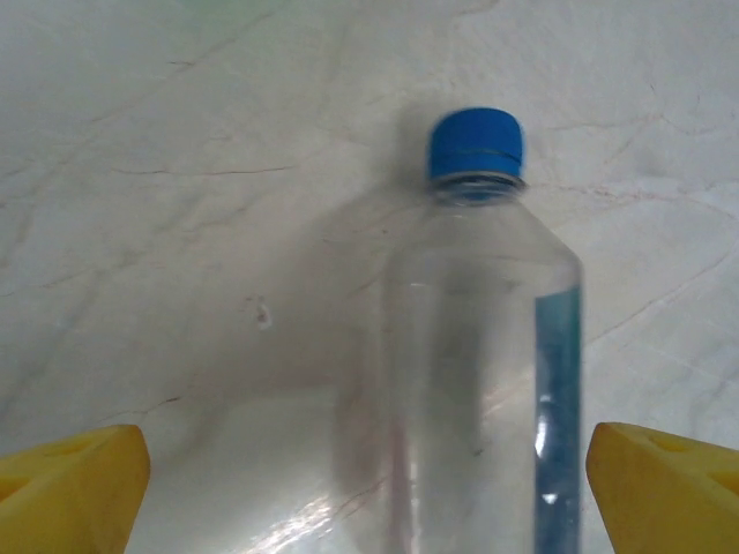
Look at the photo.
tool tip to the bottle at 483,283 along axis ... 3.2 inches.
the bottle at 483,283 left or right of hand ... Right.
